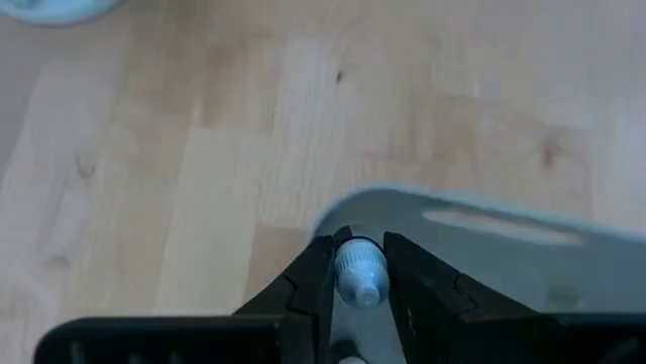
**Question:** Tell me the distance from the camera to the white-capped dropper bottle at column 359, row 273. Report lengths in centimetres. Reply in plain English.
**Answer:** About 8.2 cm.

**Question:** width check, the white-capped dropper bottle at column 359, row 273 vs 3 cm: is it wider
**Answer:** No

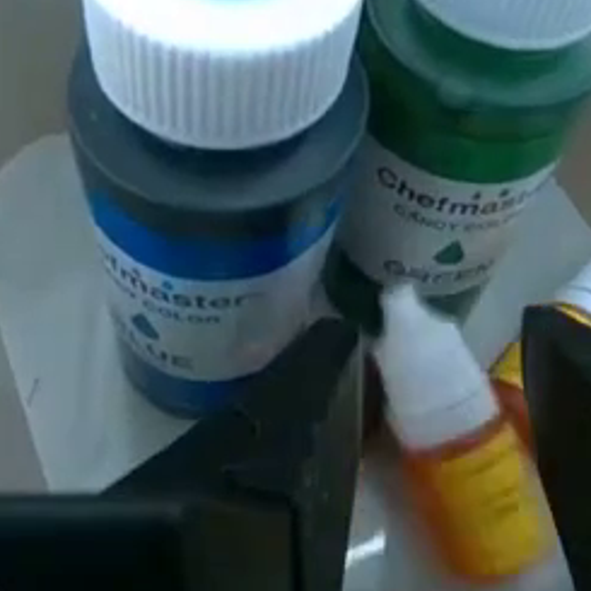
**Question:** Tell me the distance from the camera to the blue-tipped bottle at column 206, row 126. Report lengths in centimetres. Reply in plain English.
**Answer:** About 8.0 cm.

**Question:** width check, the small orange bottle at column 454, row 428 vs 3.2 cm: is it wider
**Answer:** No

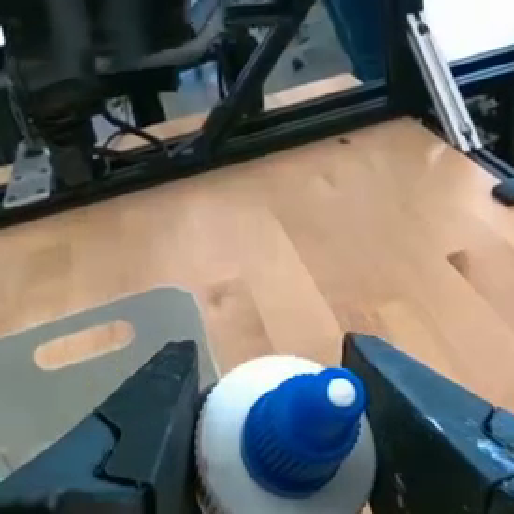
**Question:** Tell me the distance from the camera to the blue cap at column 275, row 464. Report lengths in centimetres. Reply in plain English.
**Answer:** About 7.7 cm.

